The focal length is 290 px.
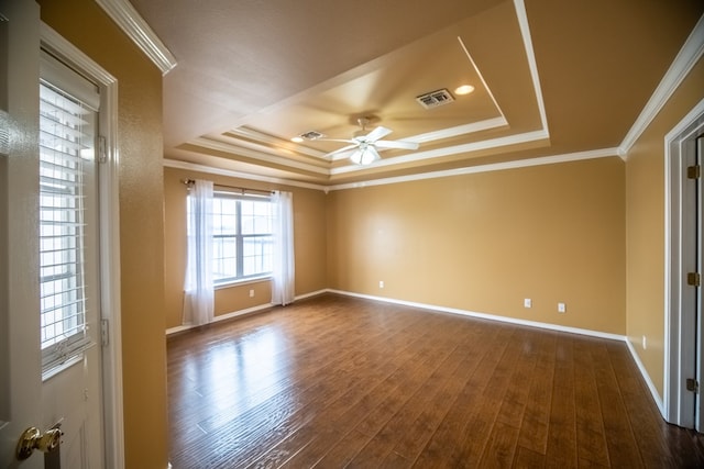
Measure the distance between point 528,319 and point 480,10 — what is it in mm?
4117

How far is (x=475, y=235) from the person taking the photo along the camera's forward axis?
4566 millimetres

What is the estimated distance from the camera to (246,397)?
98.7 inches

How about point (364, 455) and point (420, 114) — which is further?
point (420, 114)

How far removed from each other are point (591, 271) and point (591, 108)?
2.32 metres

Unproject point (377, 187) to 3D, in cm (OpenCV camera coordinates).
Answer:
(52, -95, 574)

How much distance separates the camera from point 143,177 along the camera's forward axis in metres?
1.45

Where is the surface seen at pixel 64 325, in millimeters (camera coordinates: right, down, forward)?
(-1059, 336, 1056)

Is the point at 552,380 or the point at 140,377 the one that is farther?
the point at 552,380

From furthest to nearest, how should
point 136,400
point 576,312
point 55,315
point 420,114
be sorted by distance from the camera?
point 576,312 → point 420,114 → point 136,400 → point 55,315

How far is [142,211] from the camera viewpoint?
1.43m

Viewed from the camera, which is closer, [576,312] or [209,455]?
[209,455]

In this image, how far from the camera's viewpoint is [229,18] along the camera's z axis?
4.35 feet

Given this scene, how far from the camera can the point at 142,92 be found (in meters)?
1.45

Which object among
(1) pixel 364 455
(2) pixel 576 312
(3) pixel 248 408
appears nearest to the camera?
(1) pixel 364 455

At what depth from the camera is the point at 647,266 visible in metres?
2.62

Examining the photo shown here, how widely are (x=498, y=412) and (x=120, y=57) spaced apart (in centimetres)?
327

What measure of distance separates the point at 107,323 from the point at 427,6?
1.95 metres

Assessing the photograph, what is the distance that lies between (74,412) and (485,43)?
2740 mm

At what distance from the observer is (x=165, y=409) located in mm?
1619

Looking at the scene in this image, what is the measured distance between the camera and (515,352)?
10.9ft

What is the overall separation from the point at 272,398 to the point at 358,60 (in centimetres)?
267

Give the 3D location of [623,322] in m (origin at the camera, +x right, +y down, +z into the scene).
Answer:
(3.35, 1.09, 3.54)
